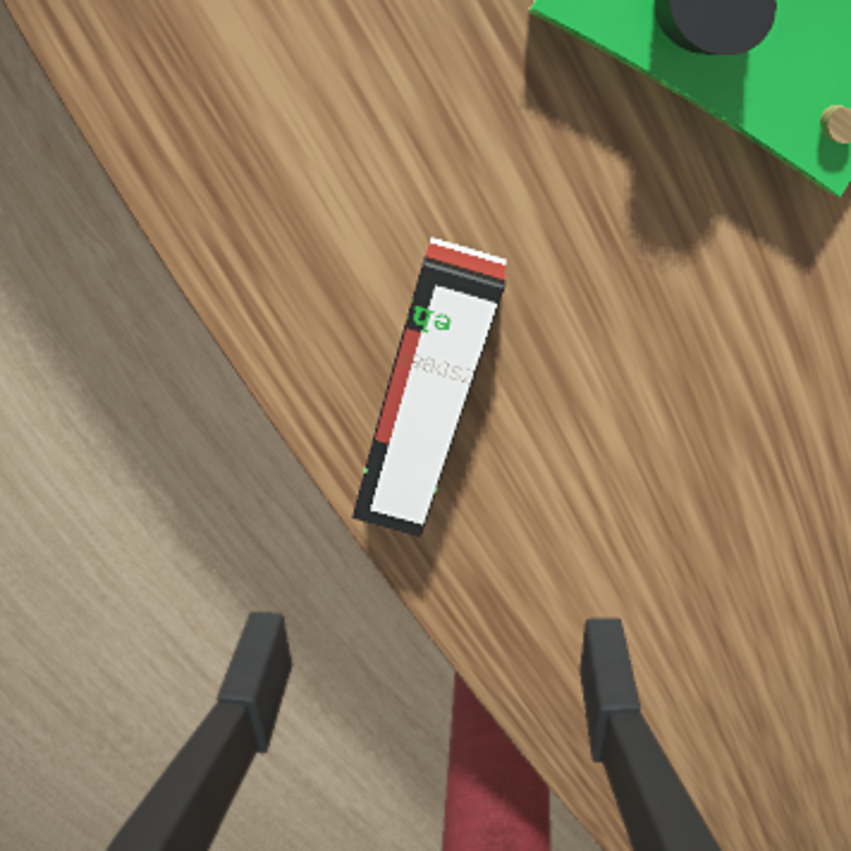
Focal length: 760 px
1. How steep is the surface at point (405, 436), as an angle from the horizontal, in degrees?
0
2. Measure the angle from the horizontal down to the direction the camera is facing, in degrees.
61
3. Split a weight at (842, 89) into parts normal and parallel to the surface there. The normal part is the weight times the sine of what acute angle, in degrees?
90
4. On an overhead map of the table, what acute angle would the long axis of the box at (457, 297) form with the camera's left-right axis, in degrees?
75
